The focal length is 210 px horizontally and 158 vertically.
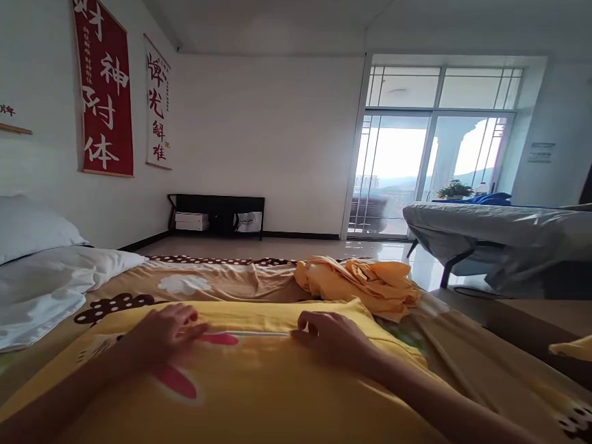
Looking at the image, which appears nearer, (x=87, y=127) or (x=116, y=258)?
(x=116, y=258)

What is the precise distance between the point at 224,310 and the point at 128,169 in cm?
192.1

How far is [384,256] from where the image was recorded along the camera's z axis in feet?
11.68

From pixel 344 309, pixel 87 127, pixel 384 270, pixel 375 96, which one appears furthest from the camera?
pixel 375 96

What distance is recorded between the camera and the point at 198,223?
7.783ft

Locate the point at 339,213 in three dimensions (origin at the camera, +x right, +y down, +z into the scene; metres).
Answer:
(0.536, -0.153, 2.904)

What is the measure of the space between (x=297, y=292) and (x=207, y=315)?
447 millimetres

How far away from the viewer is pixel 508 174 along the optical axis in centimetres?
366.4

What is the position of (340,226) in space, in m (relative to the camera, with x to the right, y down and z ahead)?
(0.566, 0.076, 3.012)

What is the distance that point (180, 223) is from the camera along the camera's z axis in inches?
96.00

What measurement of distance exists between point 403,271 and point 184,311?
72.0 centimetres

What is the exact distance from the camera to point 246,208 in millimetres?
2567

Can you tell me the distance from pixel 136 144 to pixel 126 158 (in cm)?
23.5

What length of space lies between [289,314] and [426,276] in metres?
8.71

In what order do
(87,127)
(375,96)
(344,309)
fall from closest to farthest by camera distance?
(344,309) < (87,127) < (375,96)

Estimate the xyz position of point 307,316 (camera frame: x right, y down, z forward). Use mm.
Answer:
(14, 195, 351)

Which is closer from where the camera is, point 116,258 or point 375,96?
point 116,258

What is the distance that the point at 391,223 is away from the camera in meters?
3.85

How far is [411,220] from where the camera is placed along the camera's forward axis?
1.82 metres

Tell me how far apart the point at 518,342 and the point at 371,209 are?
279.3 cm

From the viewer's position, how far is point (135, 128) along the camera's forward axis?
1.61 m

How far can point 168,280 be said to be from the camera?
758 mm

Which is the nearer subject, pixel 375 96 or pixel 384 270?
pixel 384 270
